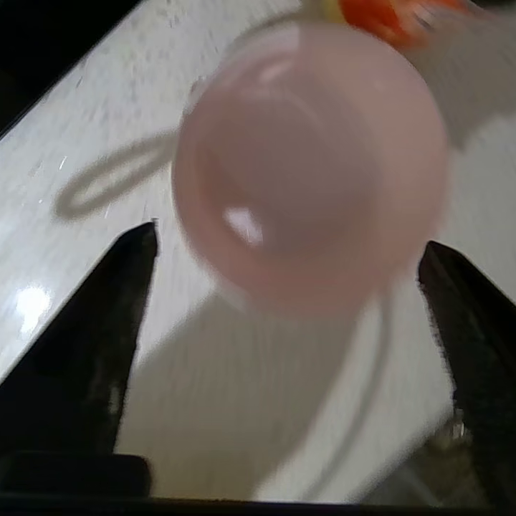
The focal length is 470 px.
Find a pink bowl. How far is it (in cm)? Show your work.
Pixel: (310, 174)
Endpoints: (218, 274), (409, 63)
Apparent size = √((409 - 218)² + (274 - 63)²) = 285 px
Actual size ≈ 14.6 cm
Depth = focal length × actual size / apparent size = 470 × 14.6 / 285 = 24.1 cm
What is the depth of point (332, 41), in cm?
23.2
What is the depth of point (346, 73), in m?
0.24
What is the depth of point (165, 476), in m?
0.28
